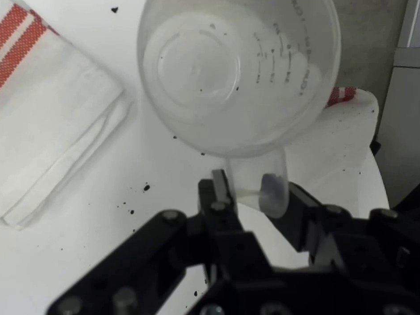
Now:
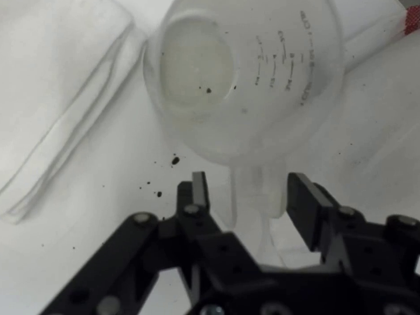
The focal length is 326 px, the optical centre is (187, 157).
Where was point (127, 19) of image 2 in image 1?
[120, 89]
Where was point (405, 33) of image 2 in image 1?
[329, 104]
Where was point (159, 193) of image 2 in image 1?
[132, 211]
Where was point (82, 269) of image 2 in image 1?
on the gripper
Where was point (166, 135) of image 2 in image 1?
[141, 169]
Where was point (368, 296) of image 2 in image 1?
on the gripper
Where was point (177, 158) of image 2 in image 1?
[148, 186]
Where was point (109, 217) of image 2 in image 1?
[92, 227]
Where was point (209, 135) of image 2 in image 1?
[174, 172]
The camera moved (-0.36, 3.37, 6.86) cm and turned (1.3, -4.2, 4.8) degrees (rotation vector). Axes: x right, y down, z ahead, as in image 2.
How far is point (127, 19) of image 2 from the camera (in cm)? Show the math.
In image 1: (120, 89)
Lens distortion: small
With the camera's turn undone = (120, 89) rotated by (-1.3, 4.2, -4.8) degrees = (140, 102)
Disparity in y = 102 − 19 = 83 px
Pixels from centre = 102 − 157 = -55 px
Depth = (focal length × move down − pixels from centre × move ahead) ÷ disparity = (326 × 3.37 − (-55) × 6.86) ÷ 83 = (1098.62 − (-377.3)) ÷ 83 = 1475.92 ÷ 83 = 17.8 cm
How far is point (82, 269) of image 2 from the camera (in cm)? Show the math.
In image 1: it moves with the camera, so can't triangulate
Depth by eye ≈ 9.4 cm
